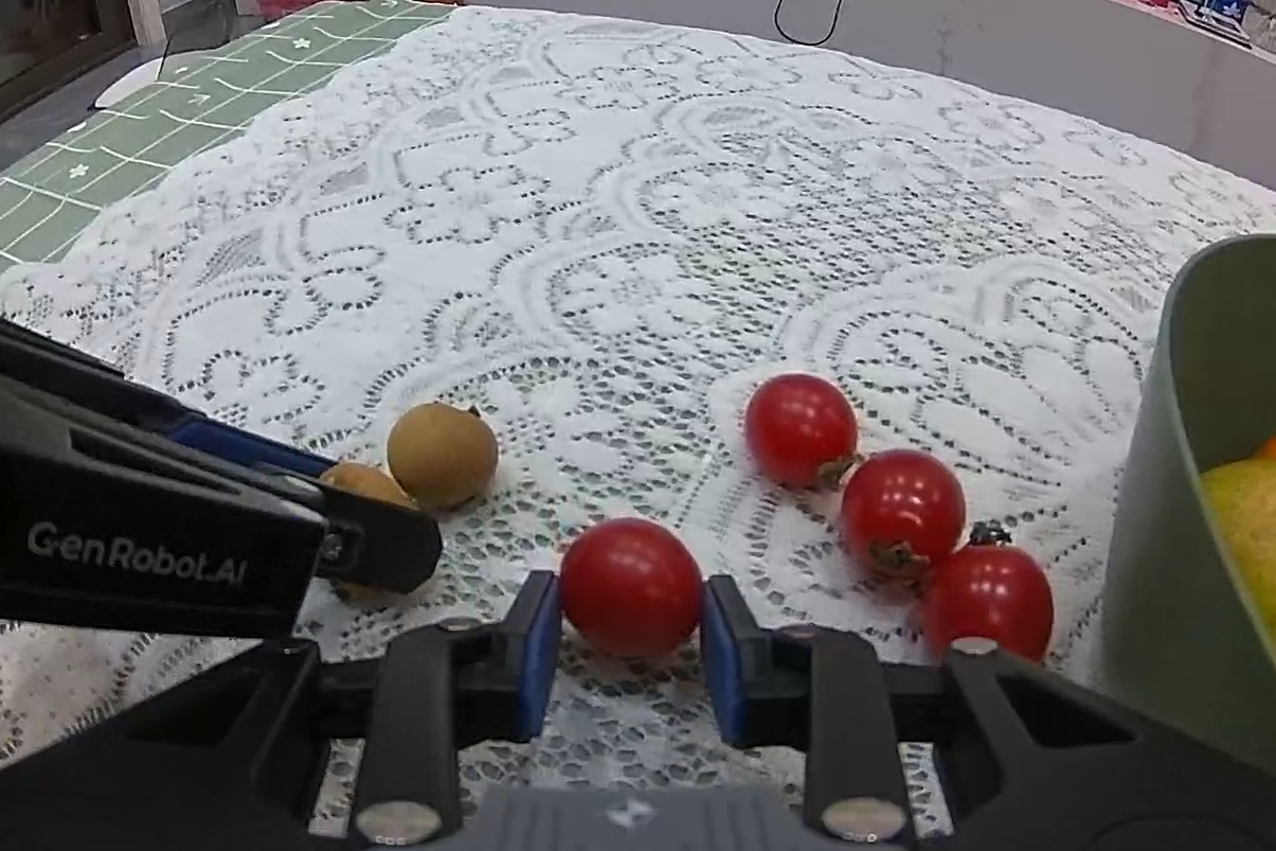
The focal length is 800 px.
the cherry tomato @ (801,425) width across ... 29 millimeters
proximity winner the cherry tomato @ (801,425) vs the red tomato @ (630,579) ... The red tomato
